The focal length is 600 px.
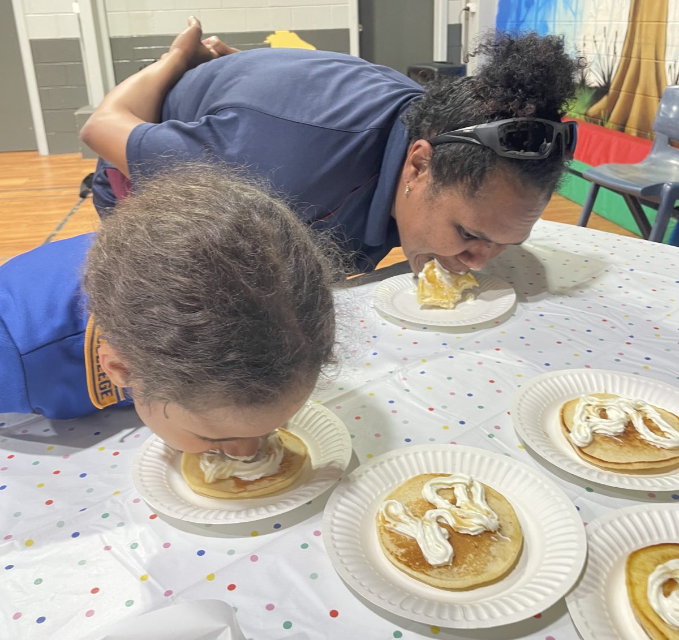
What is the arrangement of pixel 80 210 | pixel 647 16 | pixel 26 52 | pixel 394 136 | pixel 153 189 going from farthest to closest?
pixel 26 52
pixel 80 210
pixel 647 16
pixel 394 136
pixel 153 189

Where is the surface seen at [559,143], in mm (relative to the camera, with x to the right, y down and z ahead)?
(477, -383, 1295)

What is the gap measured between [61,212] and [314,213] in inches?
130

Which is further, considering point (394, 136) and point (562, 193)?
point (562, 193)

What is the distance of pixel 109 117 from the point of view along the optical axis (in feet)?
4.80

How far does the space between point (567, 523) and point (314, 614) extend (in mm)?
339

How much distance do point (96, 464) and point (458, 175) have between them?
938 mm

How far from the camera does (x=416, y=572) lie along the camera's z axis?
2.38 feet

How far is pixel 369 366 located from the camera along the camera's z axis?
3.95 feet

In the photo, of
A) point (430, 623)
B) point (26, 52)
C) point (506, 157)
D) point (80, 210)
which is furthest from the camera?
point (26, 52)

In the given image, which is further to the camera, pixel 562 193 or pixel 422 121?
pixel 562 193

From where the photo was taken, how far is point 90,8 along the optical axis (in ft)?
18.0

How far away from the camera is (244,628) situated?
26.6 inches

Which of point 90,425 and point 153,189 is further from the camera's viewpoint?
point 90,425

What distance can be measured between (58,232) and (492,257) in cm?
312

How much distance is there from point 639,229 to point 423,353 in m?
2.56

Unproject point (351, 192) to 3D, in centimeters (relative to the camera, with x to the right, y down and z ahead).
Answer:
(3, -33, 156)

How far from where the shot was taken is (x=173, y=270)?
0.65 m

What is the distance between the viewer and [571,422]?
992 mm

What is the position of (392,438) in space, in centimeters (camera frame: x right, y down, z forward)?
(9, 20, 99)

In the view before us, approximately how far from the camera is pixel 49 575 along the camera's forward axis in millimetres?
742

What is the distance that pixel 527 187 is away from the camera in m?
1.30

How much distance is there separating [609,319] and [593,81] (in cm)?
326
